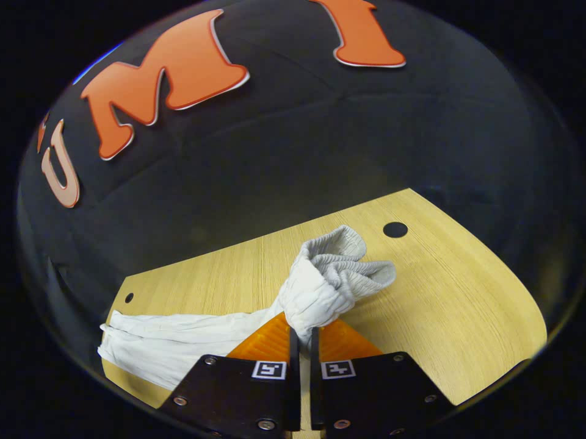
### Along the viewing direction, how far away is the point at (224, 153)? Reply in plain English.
Seen from the camera, the point at (224, 153) lies at a depth of 396 mm.

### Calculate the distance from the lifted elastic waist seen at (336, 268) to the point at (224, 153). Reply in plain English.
The 3D distance between the lifted elastic waist seen at (336, 268) and the point at (224, 153) comes to 374 mm.

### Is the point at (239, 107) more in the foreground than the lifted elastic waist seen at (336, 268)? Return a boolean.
false

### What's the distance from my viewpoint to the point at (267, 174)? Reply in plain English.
The point at (267, 174) appears at a camera distance of 444 mm.

